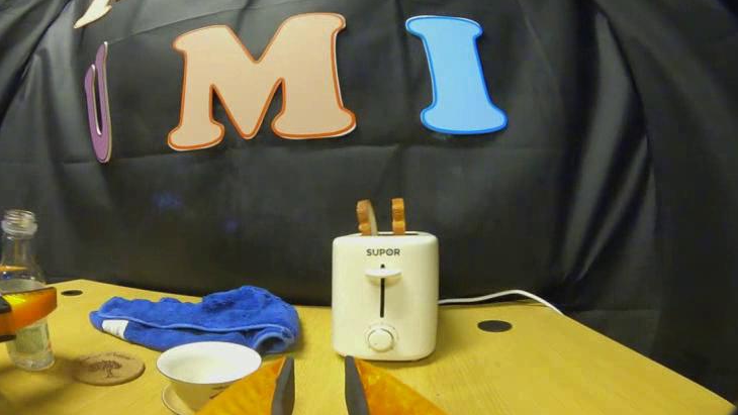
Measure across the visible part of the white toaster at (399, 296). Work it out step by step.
True span ≈ 12.4 cm
Edges: (332, 296), (438, 296)
Apparent span = 438 − 332 = 106 px
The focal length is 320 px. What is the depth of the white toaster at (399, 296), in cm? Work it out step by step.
Distance from the camera = focal length × true span ÷ apparent span = 320 × 12.4 ÷ 106 = 37.4 cm
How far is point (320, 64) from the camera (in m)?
0.553
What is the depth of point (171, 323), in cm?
40.3
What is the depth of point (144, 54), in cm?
61.3
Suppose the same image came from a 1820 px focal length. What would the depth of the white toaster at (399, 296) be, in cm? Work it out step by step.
Distance from the camera = focal length × true span ÷ apparent span = 1820 × 12.4 ÷ 106 = 212.9 cm
